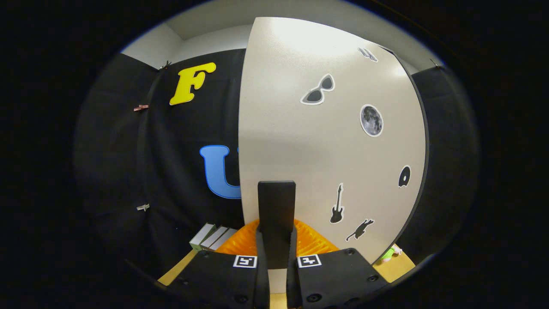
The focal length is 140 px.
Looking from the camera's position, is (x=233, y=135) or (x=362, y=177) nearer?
(x=362, y=177)

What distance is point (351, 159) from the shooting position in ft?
0.54

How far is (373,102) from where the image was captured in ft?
0.51

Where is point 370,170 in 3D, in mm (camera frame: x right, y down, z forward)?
(130, 16, 167)

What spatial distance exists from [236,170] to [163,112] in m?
0.62

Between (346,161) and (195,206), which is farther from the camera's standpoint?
(195,206)

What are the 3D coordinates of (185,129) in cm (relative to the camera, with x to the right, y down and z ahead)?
(-48.0, -18.3, 60.3)

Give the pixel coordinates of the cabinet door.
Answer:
(300,141)

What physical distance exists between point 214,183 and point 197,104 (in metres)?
0.47

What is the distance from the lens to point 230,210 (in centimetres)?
65.2

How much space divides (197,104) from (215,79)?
184 millimetres

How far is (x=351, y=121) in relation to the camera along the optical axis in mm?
159

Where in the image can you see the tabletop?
(396,268)

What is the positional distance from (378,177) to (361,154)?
2.07 inches

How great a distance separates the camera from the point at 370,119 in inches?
6.24

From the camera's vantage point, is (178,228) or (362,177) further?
(178,228)

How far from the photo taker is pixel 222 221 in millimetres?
657

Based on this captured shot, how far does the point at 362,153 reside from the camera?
16.4 cm

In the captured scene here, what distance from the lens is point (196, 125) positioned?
23.82 inches
